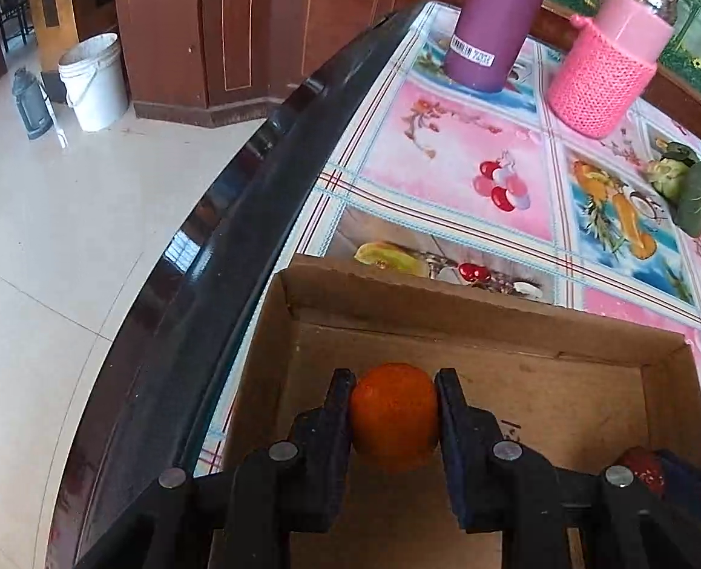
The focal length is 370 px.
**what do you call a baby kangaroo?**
a joey

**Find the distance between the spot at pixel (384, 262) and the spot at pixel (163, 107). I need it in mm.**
1516 mm

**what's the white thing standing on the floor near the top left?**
a white bucket

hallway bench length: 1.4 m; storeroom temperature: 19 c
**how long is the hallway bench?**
the hallway bench is 1.4 m long.

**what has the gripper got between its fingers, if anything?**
it's holding a round orange object that looks like an orange or tangerine.

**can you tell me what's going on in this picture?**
a black gripper holds a round orange fruit over an open cardboard box on a table with a fruit-patterned cloth, with a purple bottle and a pink-covered bottle behind it.

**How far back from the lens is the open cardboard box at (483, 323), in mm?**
142 mm

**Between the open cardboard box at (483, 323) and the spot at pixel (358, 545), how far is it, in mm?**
100 mm

